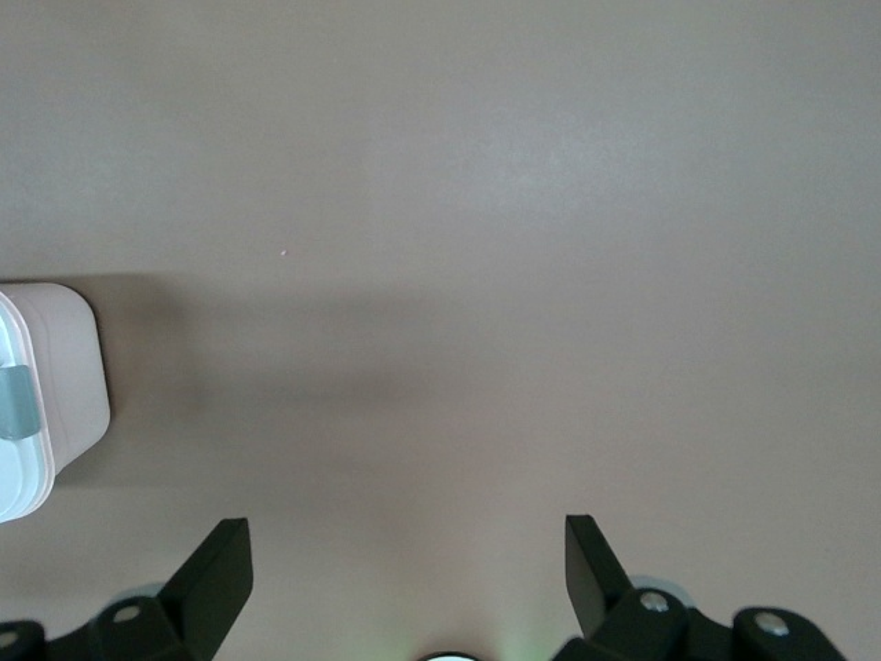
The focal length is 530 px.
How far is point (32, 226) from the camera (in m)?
0.587
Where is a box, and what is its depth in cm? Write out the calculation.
Pixel: (55, 372)
Edge pixels: (55, 284), (55, 475)
Apparent size = 475 - 284 = 191 px
True size ≈ 20.1 cm
Depth = focal length × true size / apparent size = 530 × 20.1 / 191 = 55.8 cm
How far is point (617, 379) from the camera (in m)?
0.606
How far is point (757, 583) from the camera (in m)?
0.656
